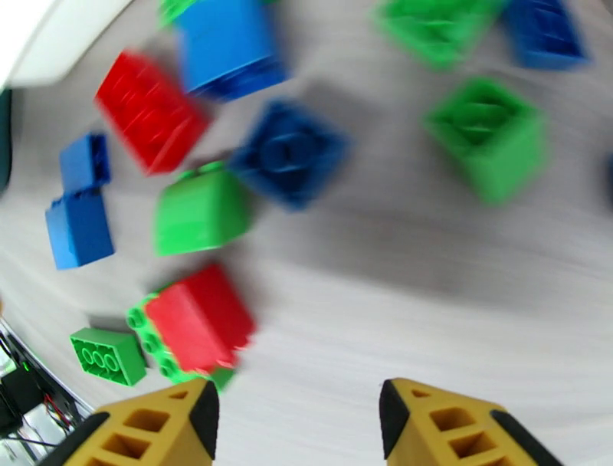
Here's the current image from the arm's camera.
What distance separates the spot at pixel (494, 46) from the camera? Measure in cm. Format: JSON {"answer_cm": 9.6}
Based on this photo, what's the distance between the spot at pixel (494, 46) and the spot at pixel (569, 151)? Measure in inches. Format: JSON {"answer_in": 2.1}
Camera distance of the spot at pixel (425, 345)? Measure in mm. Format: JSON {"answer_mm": 131}
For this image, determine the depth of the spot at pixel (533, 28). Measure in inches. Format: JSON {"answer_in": 2.9}
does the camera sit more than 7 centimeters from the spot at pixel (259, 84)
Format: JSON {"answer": true}
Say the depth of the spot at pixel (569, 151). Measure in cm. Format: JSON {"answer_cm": 9.5}
